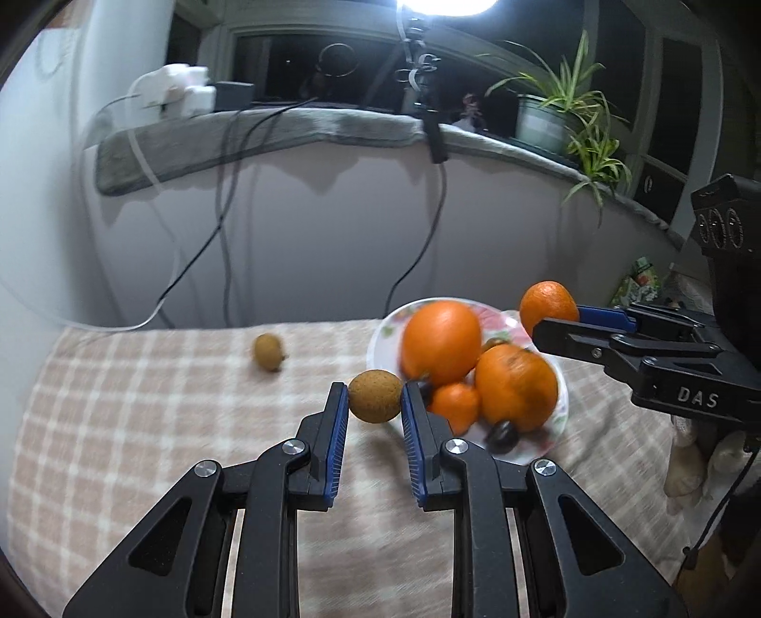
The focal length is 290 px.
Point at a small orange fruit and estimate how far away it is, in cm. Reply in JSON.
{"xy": [545, 299], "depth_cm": 14.2}
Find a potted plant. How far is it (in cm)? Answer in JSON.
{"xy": [551, 117], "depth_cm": 36.5}
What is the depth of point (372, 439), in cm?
20.3
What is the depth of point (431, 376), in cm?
20.7
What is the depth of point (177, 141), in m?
0.239
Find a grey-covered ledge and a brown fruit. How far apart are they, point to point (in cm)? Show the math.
Grey-covered ledge: at (183, 147), depth ≈ 24.6 cm
Brown fruit: at (376, 389), depth ≈ 12.0 cm
Offset in the image plane ≈ 32.1 cm
Depth offset = 24.6 − 12.0 = 12.6 cm
Straight-line distance = √(offset in the image plane² + depth offset²) = √(32.1² + 12.6²) = 34.5 cm
